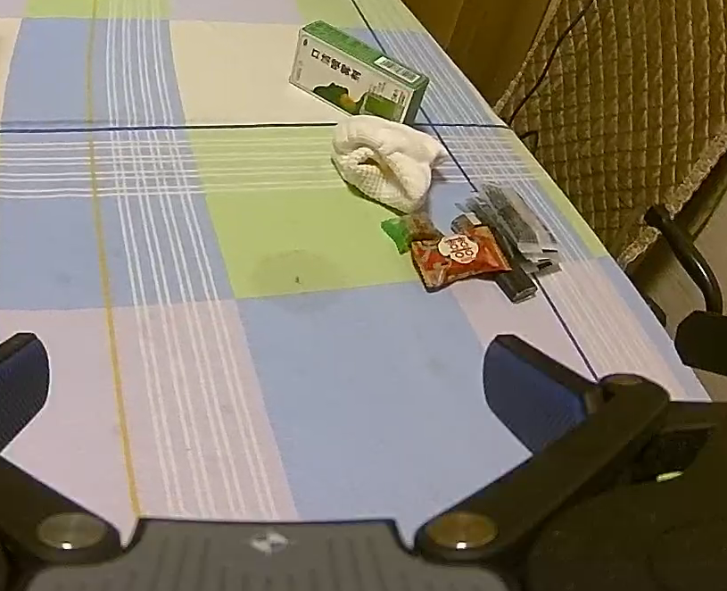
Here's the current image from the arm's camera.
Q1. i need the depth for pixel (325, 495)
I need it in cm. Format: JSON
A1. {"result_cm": 33.2}

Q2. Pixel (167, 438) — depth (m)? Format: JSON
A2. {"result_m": 0.326}

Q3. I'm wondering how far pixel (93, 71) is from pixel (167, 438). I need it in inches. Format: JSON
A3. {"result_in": 13.6}

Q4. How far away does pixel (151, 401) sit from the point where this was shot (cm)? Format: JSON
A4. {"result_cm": 33.7}

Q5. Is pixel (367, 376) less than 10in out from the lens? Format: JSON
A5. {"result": false}

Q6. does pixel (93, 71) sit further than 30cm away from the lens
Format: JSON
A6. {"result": true}

